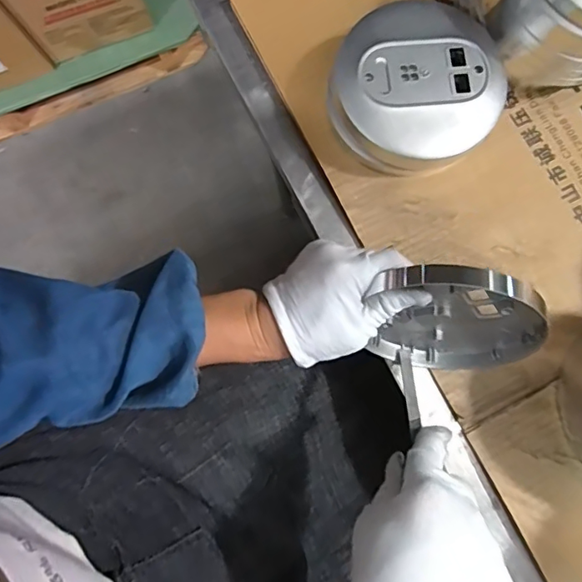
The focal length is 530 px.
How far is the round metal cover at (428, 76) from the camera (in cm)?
44.3
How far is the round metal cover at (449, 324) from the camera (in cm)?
38.1
